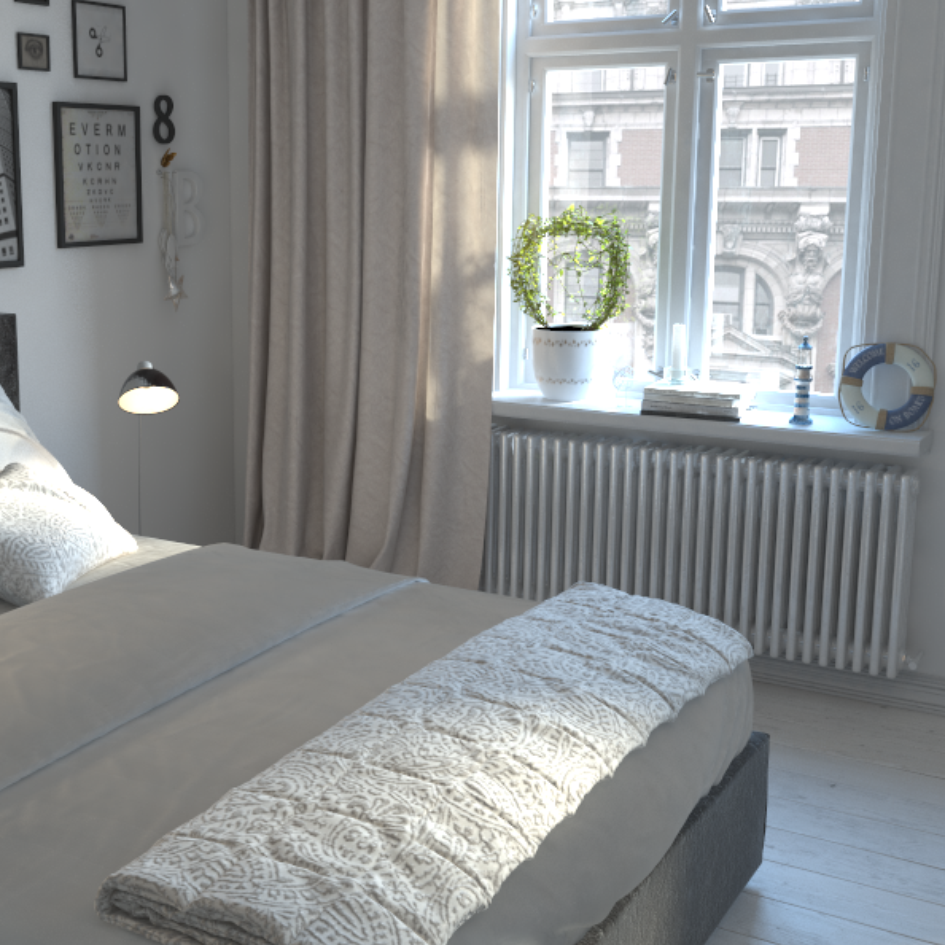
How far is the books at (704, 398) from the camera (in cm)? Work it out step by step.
Endpoints: (643, 395), (751, 403)
Actual size ≈ 30.2 cm
Apparent size = √((751 − 643)² + (403 − 395)²) = 108 px
Focal length ≈ 1410 px
Distance from the camera = focal length × actual size ÷ apparent size = 1410 × 30.2 ÷ 108 = 394.3 cm
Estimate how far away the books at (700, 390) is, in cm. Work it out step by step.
Endpoints: (644, 386), (757, 391)
Actual size ≈ 31.3 cm
Apparent size = √((757 − 644)² + (391 − 386)²) = 113 px
Distance from the camera = focal length × actual size ÷ apparent size = 1410 × 31.3 ÷ 113 = 390.6 cm
